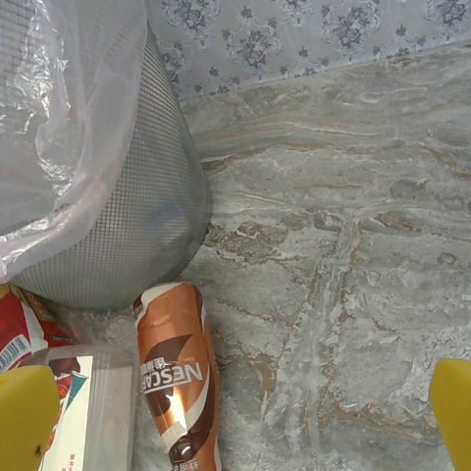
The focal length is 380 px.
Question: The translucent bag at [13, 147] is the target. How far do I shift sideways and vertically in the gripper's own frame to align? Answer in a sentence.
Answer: It's 9.9 cm left and 3.6 cm up.

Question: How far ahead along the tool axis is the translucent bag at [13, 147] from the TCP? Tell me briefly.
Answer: Still 9.7 cm.

